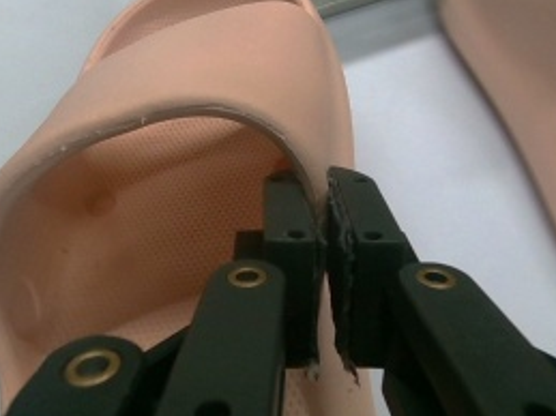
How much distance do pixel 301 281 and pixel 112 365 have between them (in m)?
0.035

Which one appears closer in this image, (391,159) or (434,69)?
(391,159)

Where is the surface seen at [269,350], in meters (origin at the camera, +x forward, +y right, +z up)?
(0.060, -0.001, -0.018)

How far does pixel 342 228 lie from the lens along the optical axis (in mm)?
88

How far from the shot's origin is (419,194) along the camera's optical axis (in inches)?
8.61

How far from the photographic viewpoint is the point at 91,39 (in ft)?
0.913

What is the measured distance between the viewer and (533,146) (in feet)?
0.710

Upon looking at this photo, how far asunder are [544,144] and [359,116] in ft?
0.288

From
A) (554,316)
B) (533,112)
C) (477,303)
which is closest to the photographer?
(477,303)

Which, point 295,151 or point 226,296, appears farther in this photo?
point 295,151

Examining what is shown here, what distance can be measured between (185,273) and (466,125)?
0.548ft

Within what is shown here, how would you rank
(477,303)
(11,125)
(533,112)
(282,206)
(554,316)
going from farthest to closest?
(11,125) > (533,112) > (554,316) > (282,206) > (477,303)

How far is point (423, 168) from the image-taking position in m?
0.227

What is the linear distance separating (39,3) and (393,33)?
22.2 centimetres

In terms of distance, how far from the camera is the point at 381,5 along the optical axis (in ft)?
0.972

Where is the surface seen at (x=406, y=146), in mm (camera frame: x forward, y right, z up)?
(234, 65, 31)

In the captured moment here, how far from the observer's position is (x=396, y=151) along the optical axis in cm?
23.2

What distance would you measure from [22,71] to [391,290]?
0.263m

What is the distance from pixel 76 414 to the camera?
0.171 ft

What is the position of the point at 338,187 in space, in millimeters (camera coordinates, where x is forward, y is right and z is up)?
(102, 13, 4)

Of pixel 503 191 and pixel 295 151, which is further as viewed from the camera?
pixel 503 191

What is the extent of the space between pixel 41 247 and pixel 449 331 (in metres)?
0.107

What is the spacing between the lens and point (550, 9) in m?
0.199
